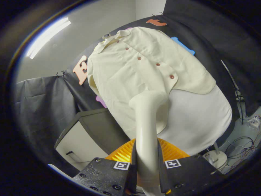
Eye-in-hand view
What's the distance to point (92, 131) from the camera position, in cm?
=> 20.9 centimeters
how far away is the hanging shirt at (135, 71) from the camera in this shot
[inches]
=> 12.6 inches
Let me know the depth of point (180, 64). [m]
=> 0.267 meters
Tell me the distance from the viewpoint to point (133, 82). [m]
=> 0.316 meters
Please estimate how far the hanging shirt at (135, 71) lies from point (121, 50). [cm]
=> 15.9 centimeters
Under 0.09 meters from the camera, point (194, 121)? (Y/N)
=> N
